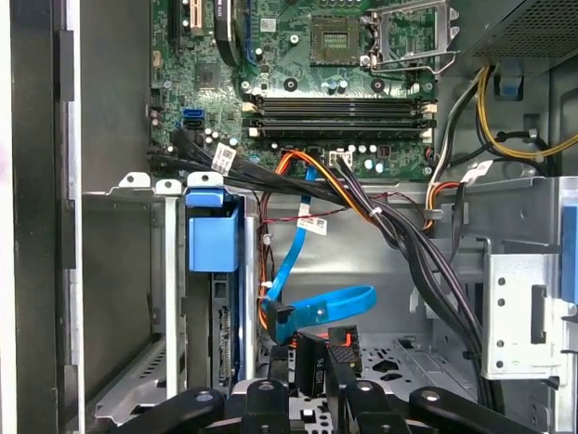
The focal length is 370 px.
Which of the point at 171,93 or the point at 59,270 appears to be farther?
the point at 171,93

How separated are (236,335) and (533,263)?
5.91 inches

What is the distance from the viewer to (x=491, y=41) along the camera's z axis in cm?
26.4

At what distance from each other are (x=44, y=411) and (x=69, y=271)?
6.2 cm

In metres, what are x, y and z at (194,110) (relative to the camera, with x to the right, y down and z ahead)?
(-0.079, -0.090, 0.309)

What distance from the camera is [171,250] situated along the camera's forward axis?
0.180 meters

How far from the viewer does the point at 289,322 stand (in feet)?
0.700

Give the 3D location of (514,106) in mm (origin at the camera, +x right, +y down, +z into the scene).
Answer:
(202, -99, 331)

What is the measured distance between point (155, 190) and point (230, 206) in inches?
1.48

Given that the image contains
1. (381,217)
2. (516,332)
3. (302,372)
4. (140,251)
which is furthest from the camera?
(140,251)

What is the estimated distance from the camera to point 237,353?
0.190 metres

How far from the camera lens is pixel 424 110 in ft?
0.995

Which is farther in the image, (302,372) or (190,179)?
(190,179)

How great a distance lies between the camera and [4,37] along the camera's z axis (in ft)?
0.519

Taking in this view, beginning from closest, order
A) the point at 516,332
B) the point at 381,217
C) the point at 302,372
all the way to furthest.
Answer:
the point at 302,372, the point at 516,332, the point at 381,217

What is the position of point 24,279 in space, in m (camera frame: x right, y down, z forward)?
(-0.117, 0.028, 0.159)

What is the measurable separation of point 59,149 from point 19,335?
0.084m

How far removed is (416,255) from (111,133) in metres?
0.207

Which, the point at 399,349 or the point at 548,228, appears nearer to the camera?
the point at 548,228

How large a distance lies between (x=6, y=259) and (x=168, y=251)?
0.070 m

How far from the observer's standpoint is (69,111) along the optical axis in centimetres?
16.5

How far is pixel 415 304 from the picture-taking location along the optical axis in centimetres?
27.9

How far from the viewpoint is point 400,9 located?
1.003 feet
